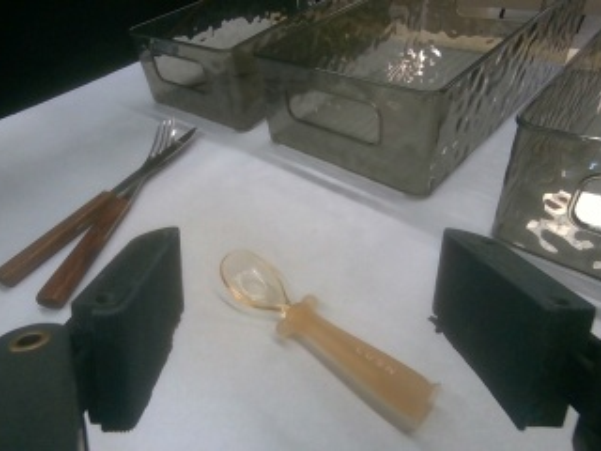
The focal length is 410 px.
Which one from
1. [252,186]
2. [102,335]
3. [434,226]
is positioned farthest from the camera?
[252,186]

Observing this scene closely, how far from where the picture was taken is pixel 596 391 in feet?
0.22

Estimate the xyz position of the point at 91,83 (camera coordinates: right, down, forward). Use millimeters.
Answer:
(-272, -185, 511)

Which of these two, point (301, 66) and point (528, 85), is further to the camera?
point (528, 85)

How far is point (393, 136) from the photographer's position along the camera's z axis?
262 millimetres

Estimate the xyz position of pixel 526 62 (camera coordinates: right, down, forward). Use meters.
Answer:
(0.170, -0.123, 0.319)

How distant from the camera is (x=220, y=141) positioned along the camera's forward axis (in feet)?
1.21

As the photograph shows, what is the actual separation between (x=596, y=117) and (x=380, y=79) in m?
0.18

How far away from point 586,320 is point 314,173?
0.836 feet

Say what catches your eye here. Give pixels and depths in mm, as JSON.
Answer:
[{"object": "small amber plastic spoon", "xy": [316, 337], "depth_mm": 201}]

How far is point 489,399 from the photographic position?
0.595ft

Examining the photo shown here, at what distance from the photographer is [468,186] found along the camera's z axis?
0.941 feet

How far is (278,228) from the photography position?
10.83 inches

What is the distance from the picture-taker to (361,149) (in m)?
0.29

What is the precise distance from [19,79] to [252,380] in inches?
43.76

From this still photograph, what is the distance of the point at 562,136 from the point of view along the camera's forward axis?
0.19 meters

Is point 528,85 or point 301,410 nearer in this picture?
point 301,410

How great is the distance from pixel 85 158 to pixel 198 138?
0.357ft
